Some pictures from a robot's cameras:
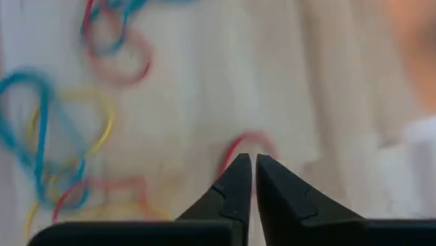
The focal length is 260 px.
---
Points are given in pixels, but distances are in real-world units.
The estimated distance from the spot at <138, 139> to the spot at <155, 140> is 1.0 cm.
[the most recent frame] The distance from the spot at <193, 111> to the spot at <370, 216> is 13.5 cm.
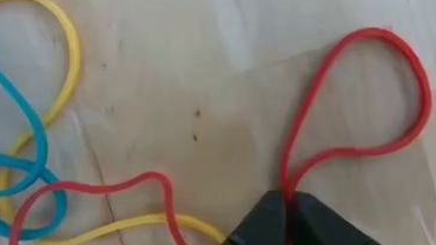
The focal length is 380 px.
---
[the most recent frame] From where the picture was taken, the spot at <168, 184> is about 11.4 cm away.
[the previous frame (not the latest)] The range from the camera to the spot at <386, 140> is 17.6 cm.
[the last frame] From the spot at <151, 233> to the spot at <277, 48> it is 6.6 cm.
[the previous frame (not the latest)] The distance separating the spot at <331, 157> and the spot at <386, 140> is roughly 4.4 cm.
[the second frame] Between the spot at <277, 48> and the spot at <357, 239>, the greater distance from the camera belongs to the spot at <277, 48>.
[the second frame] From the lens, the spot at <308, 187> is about 10.8 cm away.
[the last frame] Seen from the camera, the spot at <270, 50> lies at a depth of 10.6 cm.
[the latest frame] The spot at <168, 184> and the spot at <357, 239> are 5.9 cm apart.
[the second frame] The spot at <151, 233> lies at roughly 11.6 cm from the camera.
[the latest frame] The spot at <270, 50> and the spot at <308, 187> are 4.0 cm apart.
